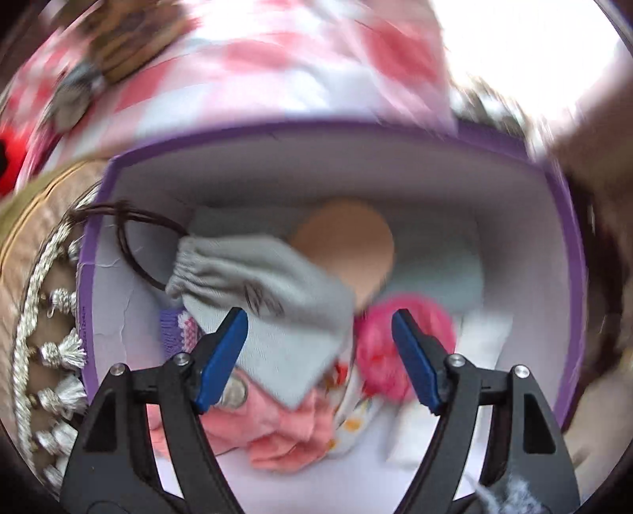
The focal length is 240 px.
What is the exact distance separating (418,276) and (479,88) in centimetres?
16.5

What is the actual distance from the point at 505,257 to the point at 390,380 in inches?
5.34

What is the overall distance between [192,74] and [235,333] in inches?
7.54

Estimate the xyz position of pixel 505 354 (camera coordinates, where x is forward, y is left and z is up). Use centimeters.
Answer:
(14.3, -15.5, -8.6)

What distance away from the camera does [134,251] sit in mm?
137

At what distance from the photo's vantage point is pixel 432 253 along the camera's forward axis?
180 mm

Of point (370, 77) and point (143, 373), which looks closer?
point (143, 373)

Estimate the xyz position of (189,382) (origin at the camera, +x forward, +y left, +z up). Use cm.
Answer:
(6.3, 4.2, -4.3)

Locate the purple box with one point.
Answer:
(95,221)

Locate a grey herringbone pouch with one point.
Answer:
(269, 292)

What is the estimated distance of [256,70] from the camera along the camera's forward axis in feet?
0.425

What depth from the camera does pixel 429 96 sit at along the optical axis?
11.9 cm

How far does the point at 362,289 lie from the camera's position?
171 mm

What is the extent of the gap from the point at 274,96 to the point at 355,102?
0.048 m

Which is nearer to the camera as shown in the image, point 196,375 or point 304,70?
point 196,375

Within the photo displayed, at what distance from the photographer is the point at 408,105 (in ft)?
0.388

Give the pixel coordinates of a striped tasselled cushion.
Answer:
(35,324)

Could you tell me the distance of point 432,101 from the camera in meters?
0.119

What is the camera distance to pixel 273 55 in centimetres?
13.1

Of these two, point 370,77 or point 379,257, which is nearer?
point 370,77
